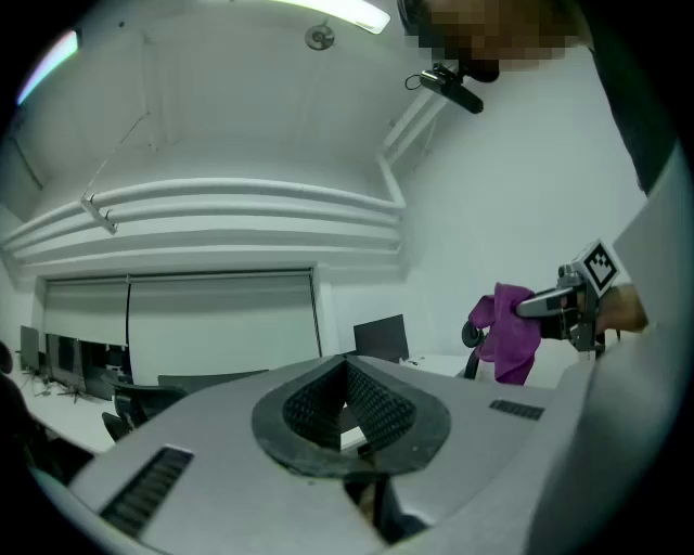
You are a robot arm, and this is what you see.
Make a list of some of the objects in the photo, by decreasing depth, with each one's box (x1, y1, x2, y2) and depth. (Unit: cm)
white ceiling pipe: [376, 154, 406, 208], 133.1 cm
black computer monitor: [354, 314, 409, 363], 125.3 cm
white ceiling pipe: [108, 202, 398, 227], 78.9 cm

